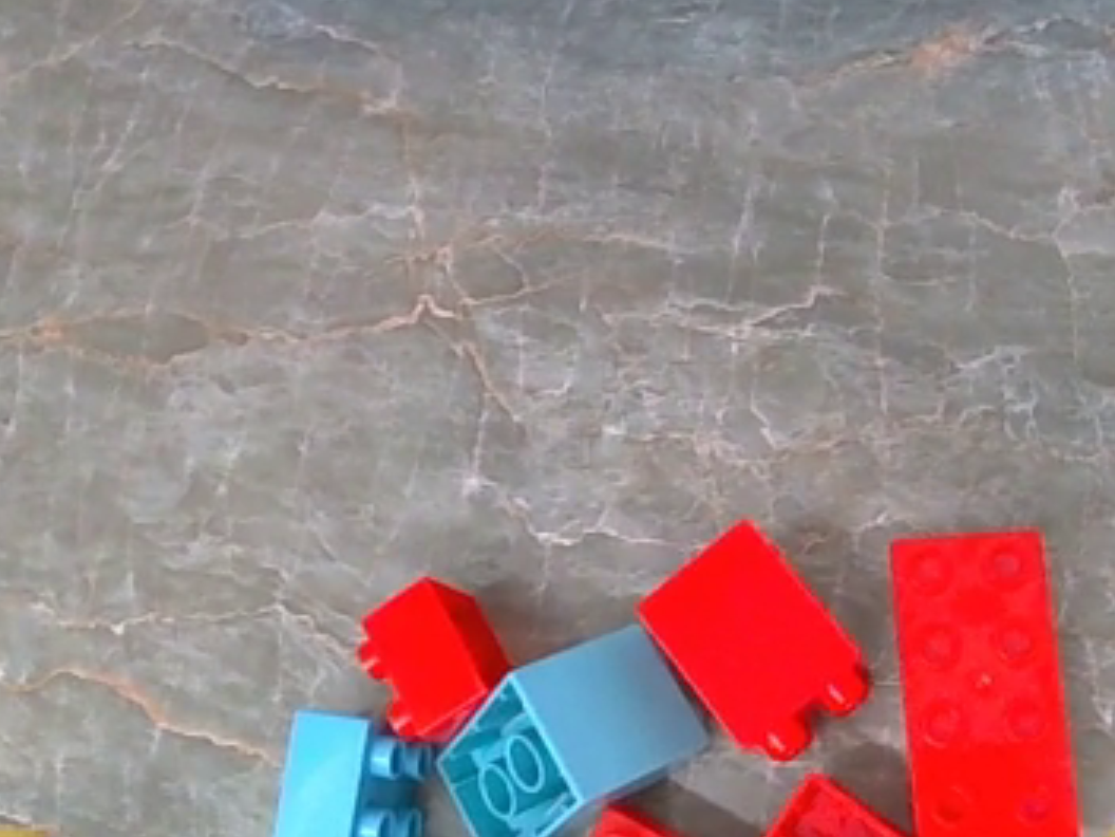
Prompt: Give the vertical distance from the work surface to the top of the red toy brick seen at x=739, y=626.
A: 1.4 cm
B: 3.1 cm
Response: B: 3.1 cm

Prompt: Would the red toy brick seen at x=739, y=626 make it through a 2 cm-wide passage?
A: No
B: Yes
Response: A: No

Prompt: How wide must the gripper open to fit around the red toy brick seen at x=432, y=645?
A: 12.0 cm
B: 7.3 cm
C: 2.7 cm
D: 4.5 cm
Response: C: 2.7 cm

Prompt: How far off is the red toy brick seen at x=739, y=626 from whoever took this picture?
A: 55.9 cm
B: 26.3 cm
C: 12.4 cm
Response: B: 26.3 cm

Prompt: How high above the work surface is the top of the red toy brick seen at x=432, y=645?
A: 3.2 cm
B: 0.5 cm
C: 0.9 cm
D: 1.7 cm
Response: A: 3.2 cm

